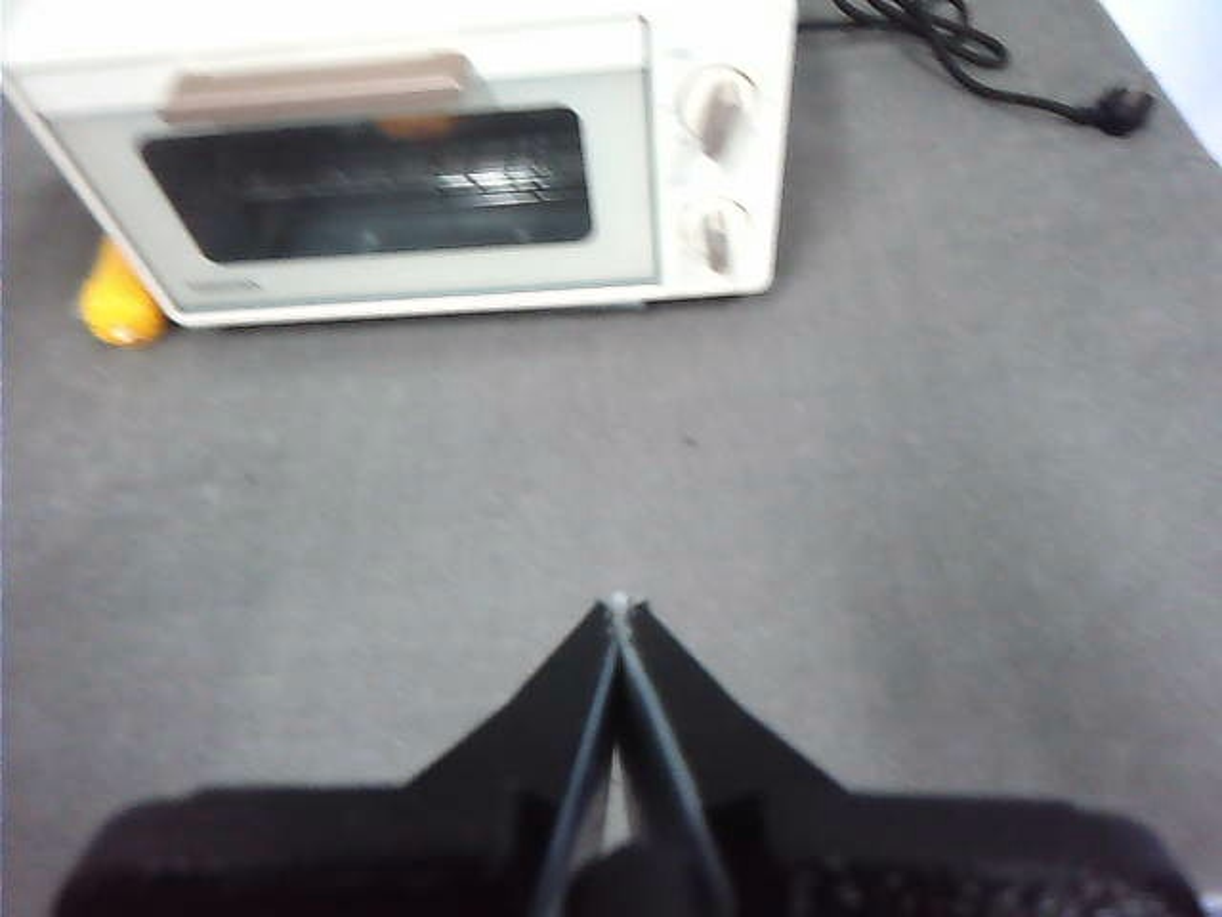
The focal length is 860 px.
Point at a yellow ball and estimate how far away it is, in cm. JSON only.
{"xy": [119, 302], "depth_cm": 51.6}
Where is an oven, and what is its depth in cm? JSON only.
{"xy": [413, 161], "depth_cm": 43.2}
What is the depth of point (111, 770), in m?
0.398
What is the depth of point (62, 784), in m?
0.396
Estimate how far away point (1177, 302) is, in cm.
52.0
